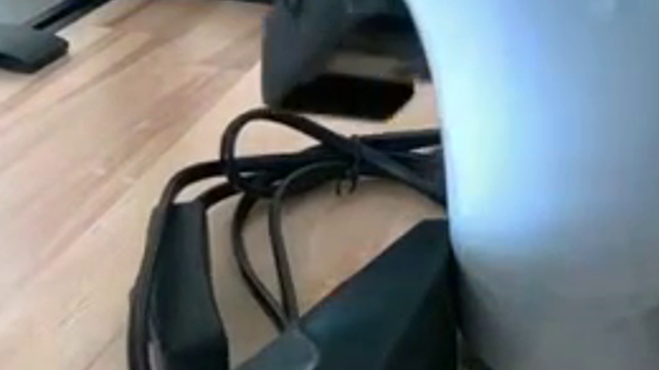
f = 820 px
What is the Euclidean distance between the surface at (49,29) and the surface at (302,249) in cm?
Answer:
20.4
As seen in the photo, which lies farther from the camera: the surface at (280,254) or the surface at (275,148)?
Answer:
surface at (275,148)
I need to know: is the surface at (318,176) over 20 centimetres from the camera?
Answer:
yes
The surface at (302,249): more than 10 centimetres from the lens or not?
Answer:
yes
